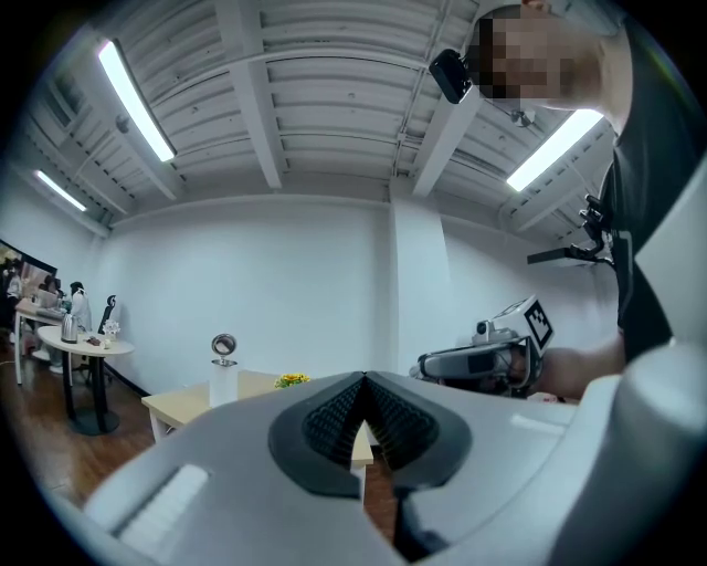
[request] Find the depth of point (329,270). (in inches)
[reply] About 61.6 inches from the camera.
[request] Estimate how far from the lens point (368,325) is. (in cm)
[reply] Around 148.7 centimeters.
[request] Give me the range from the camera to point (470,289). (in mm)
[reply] Approximately 1679 millimeters.
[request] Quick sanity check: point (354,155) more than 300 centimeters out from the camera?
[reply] Nope
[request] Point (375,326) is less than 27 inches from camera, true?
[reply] Nope
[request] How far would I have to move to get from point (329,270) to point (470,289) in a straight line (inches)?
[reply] approx 61.2 inches
